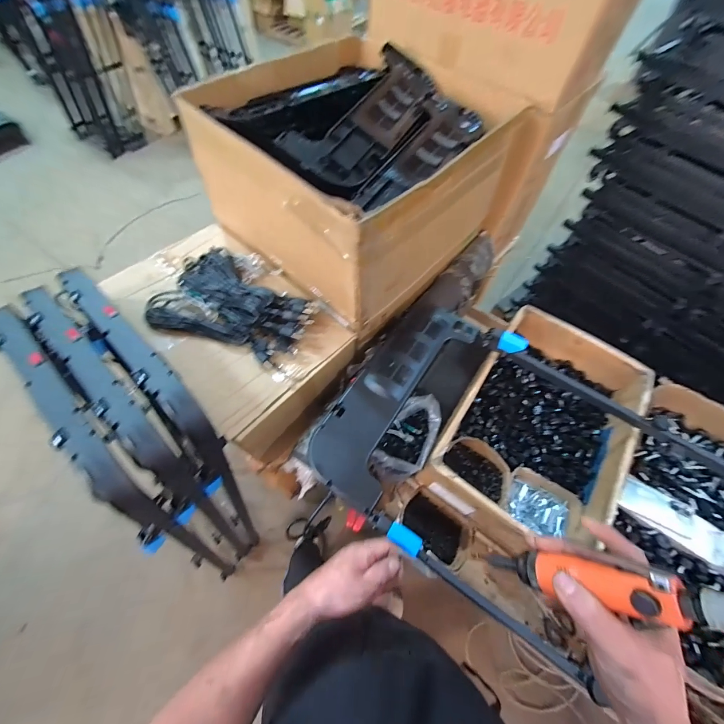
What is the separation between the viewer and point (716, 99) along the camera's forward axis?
3.225 feet

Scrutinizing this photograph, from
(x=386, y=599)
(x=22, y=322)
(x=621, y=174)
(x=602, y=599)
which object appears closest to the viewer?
(x=602, y=599)

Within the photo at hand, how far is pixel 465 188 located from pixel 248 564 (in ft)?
4.771

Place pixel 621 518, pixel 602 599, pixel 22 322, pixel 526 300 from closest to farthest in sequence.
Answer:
1. pixel 602 599
2. pixel 22 322
3. pixel 621 518
4. pixel 526 300

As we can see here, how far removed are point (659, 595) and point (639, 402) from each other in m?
0.639

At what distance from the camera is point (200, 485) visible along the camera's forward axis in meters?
0.612

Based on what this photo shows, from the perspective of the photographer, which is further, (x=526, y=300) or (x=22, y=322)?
(x=526, y=300)

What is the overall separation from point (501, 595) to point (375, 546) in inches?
17.53

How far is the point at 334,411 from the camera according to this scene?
646 mm

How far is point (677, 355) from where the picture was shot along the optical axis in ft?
4.395

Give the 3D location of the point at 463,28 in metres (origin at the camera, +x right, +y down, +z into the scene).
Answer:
(0.224, -0.738, 0.709)

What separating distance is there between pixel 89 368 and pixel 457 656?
134.8 cm

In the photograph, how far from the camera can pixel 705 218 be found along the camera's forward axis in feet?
3.730

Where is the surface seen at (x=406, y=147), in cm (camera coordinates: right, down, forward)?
(9.6, -46.2, 69.1)

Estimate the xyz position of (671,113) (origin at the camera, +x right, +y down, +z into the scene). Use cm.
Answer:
(105.4, -84.7, 109.4)

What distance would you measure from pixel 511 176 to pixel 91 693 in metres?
2.231

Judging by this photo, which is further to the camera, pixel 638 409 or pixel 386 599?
pixel 386 599

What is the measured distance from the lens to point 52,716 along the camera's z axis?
1137 mm

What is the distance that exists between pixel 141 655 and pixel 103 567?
36.9 cm

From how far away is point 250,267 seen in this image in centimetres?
78.9

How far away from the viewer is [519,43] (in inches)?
26.68

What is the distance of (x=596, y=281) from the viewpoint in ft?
4.783

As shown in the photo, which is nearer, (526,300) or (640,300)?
(640,300)
